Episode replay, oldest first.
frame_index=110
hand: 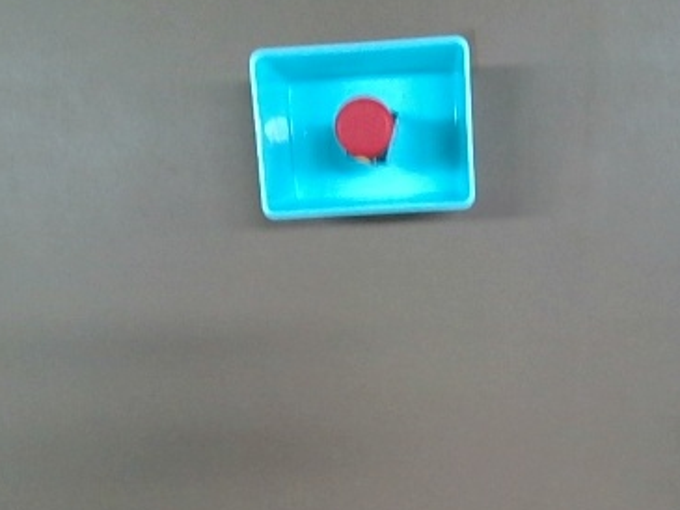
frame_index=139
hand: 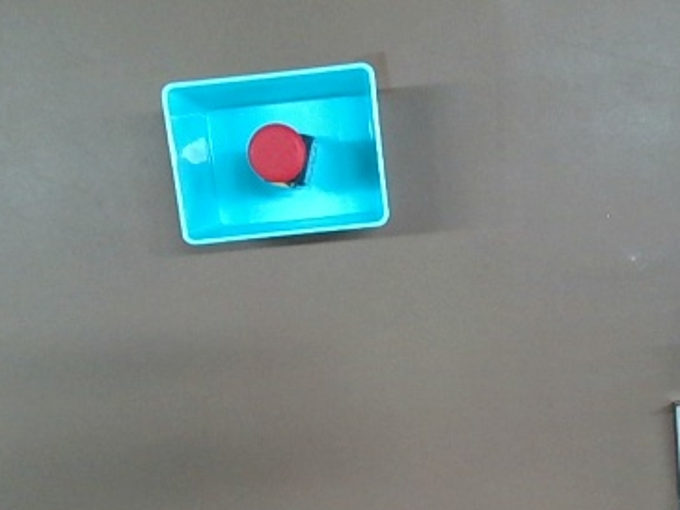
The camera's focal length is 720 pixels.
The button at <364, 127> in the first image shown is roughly four centimetres across.
